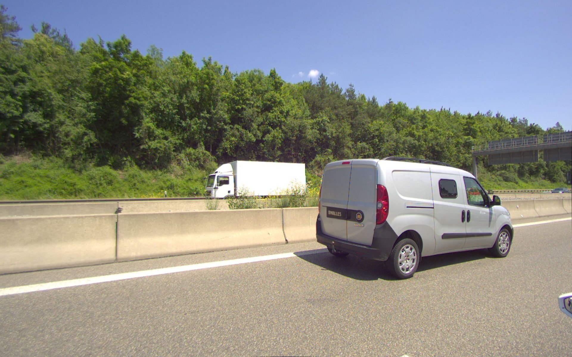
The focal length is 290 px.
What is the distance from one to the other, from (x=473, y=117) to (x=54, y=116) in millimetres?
78565

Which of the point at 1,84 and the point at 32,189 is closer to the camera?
the point at 32,189

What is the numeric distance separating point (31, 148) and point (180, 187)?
14434 millimetres

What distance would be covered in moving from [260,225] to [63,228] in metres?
3.70

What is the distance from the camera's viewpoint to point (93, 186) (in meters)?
26.6

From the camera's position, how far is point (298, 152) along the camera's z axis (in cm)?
4521

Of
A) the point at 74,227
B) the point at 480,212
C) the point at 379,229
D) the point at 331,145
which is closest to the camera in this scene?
the point at 379,229

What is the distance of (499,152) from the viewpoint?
5011 centimetres

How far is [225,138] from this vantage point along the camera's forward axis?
37.7 m

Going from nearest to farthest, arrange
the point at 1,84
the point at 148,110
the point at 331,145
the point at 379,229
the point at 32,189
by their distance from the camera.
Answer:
the point at 379,229
the point at 32,189
the point at 1,84
the point at 148,110
the point at 331,145

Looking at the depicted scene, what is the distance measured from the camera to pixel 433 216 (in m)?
5.02

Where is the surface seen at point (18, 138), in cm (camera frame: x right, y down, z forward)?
(-2625, -390, 2850)

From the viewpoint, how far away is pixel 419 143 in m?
54.9

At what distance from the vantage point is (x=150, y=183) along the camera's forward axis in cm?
3011

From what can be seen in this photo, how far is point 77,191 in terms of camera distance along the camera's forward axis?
84.4 ft

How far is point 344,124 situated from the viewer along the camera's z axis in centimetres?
4819

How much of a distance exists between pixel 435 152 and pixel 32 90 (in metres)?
63.0

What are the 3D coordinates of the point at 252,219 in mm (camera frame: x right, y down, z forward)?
(-810, 857, 6726)

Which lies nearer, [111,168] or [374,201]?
[374,201]

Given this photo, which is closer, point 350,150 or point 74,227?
point 74,227

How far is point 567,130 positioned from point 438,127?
21.0 m

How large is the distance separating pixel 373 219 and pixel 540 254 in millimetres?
4591

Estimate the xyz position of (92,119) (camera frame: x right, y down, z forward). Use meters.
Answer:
(-20.98, -6.35, 31.50)
